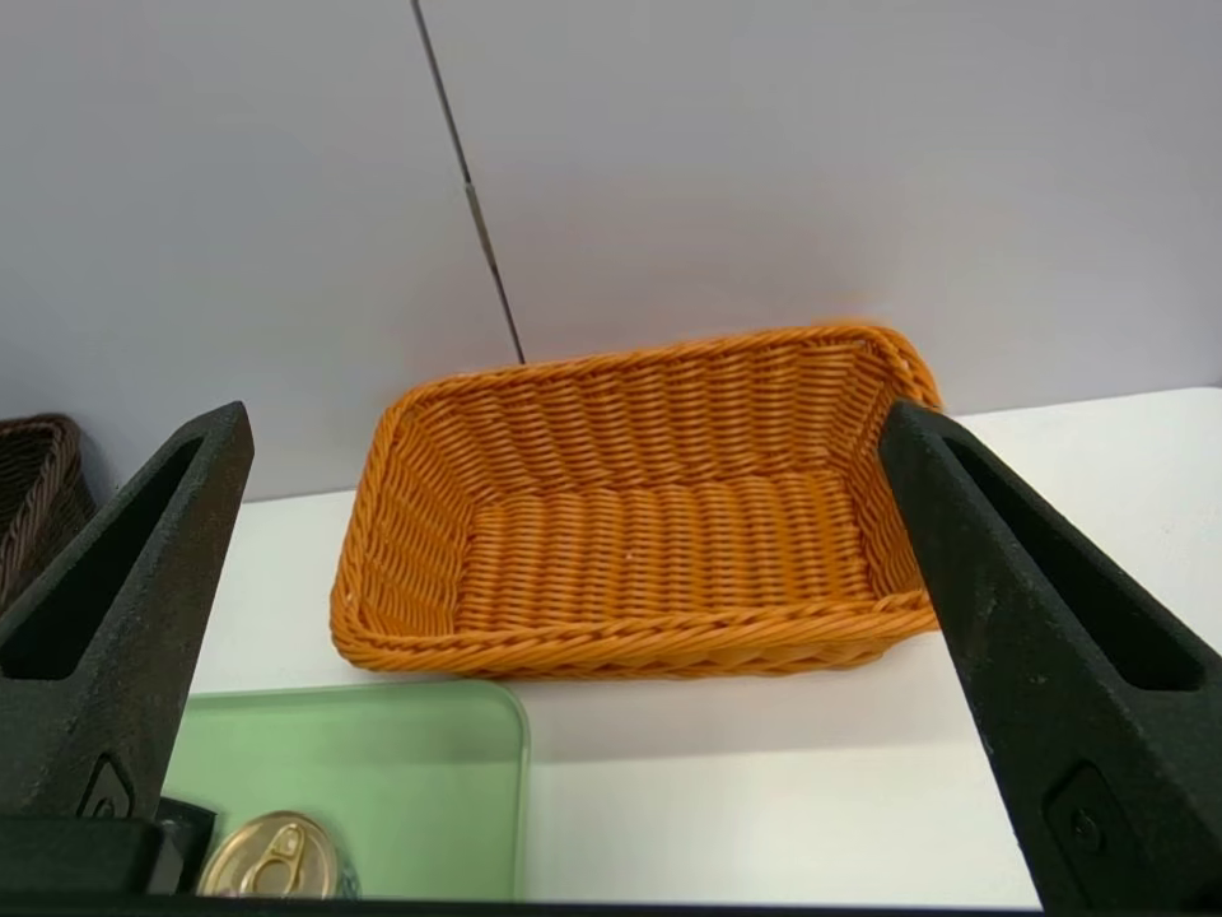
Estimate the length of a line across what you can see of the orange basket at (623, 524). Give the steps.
Real span: about 18.0 cm
Edge pixels: (630, 353), (639, 676)
Span in the image = sqrt((639 - 630)^2 + (676 - 353)^2) = 323 px
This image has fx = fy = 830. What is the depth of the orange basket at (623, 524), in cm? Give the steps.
Distance from the camera = focal length * real span / span in the image = 830 * 18.0 / 323 = 46.3 cm
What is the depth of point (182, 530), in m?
0.093
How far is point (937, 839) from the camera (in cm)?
34.6
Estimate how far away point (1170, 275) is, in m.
0.429
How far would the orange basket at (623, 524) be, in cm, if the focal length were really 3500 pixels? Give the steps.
Distance from the camera = focal length * real span / span in the image = 3500 * 18.0 / 323 = 195.0 cm
